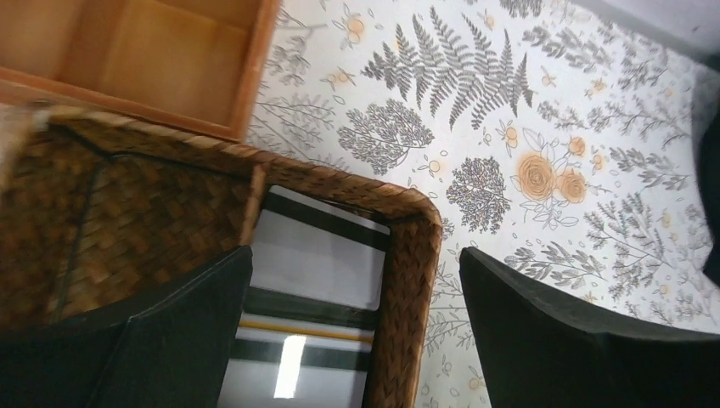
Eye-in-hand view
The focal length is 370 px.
The surface at <698, 267>: less than 20 centimeters from camera? True or false? Answer: False
Which is at less depth: the surface at <610, 132> or the surface at <227, 312>? Answer: That would be the surface at <227, 312>.
The surface at <123, 261> and the surface at <610, 132>: distance? Answer: 41.2 centimeters or so.
Determine whether the surface at <658, 174> is positioned at a distance of less than 10 centimeters from the camera. True or false? Answer: False
Depth reading at the surface at <123, 261>? Answer: Maybe 21.2 centimeters.
Compute the norm of the vector from the surface at <447, 322> to the surface at <658, 174>. Answer: Estimated: 27.4 centimeters.
